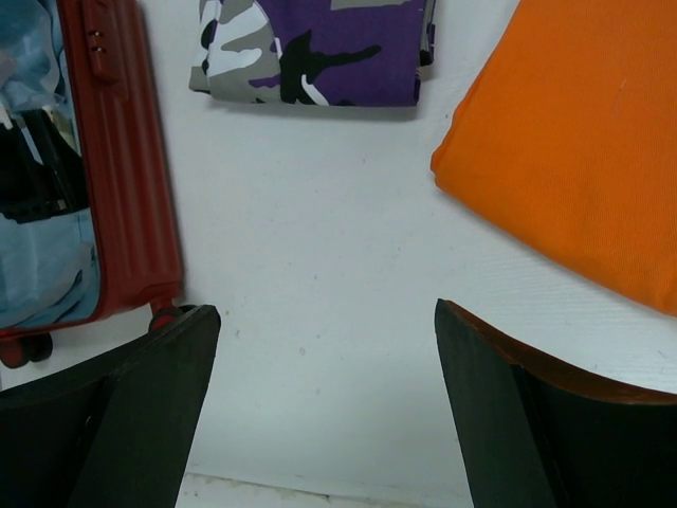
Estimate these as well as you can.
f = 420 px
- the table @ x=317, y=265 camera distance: 17.4 inches
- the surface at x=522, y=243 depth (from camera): 14.0 inches
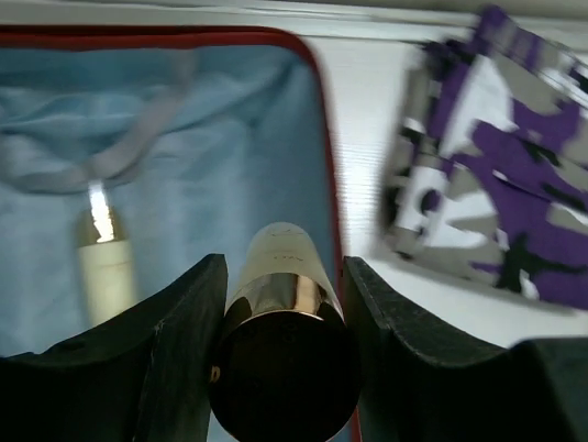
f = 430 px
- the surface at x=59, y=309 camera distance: 15.3 inches
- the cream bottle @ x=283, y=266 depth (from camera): 5.3 inches
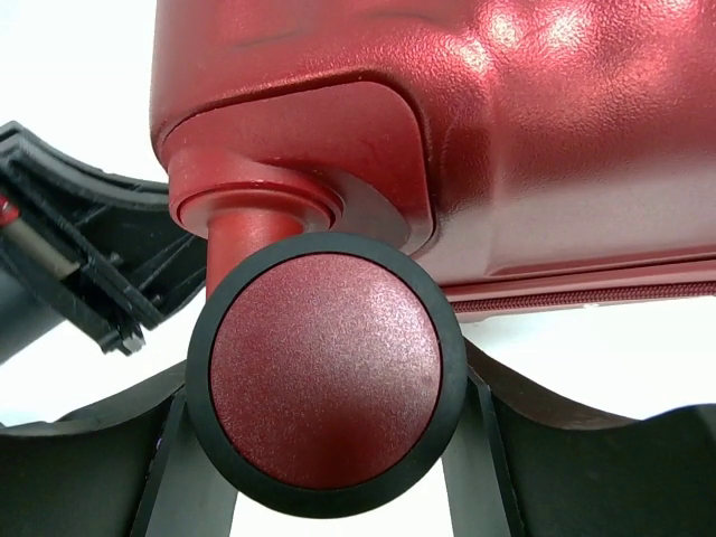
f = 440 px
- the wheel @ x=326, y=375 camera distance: 3.4 inches
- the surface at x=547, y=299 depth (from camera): 6.2 inches
